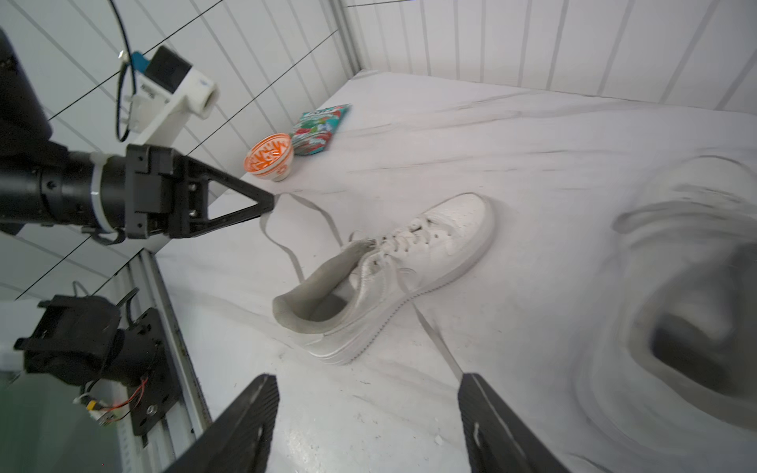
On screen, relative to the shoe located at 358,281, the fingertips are lower.
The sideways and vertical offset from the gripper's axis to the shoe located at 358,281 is 11 millimetres left and 68 millimetres down.
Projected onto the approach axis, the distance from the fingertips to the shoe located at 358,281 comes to 156 millimetres.
